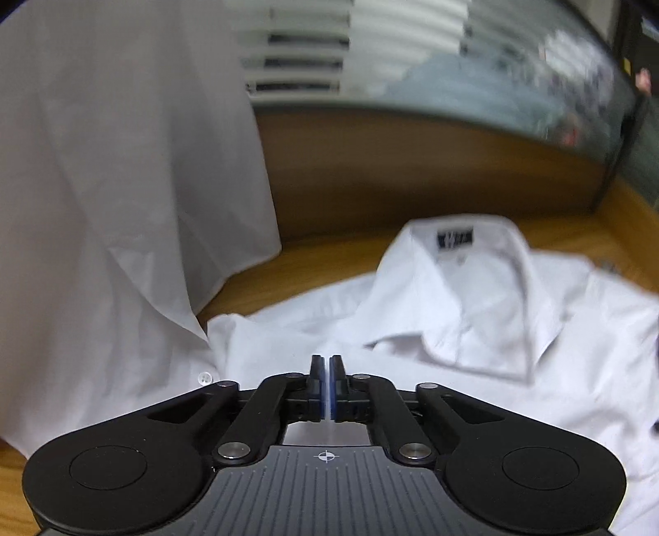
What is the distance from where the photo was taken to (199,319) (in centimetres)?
21.7

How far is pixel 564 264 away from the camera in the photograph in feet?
0.959

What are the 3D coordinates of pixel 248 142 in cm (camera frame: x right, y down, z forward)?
(-5.2, -9.5, 18.7)

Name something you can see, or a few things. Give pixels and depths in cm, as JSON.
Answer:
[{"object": "raised cloth panel", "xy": [124, 172], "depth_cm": 12.6}, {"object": "collar", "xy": [466, 264], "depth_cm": 28.3}]

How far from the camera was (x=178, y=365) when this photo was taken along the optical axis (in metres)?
0.180

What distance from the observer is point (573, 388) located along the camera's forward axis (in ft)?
0.595

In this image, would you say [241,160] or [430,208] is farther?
[430,208]

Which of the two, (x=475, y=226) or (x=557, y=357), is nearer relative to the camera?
(x=557, y=357)

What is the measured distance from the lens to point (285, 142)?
22.1cm

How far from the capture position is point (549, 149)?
0.312 m

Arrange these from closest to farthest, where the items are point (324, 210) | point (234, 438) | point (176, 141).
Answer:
1. point (234, 438)
2. point (176, 141)
3. point (324, 210)

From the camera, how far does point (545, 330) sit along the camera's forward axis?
215 mm

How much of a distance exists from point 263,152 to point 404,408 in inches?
8.25

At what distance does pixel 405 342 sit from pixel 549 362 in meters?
0.143

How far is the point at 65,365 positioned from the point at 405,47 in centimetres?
34.9

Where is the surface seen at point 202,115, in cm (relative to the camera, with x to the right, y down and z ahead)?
(-7.5, -10.2, 15.6)

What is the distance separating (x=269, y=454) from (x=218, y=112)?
18.4 cm

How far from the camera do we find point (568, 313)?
24.0 centimetres
